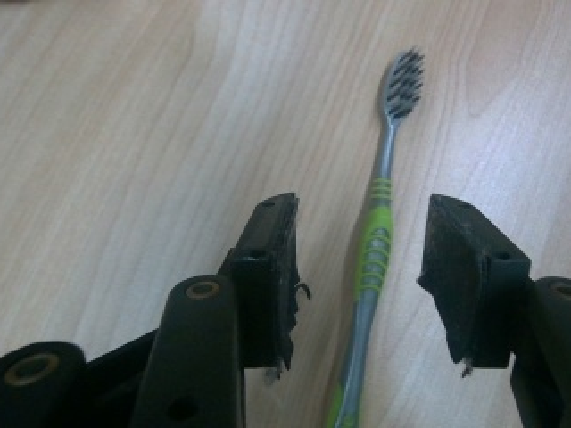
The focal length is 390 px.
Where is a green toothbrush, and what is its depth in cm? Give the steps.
Location: (373, 259)
Edge pixels: (359, 236), (391, 242)
Size in pixels = sqrt((391 - 359)^2 + (242 - 236)^2) = 33 px
Physical size ≈ 1.3 cm
Depth = focal length * physical size / size in pixels = 390 * 1.3 / 33 = 15.4 cm
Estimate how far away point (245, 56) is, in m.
0.173
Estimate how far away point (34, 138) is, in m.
0.166
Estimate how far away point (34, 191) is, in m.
0.163
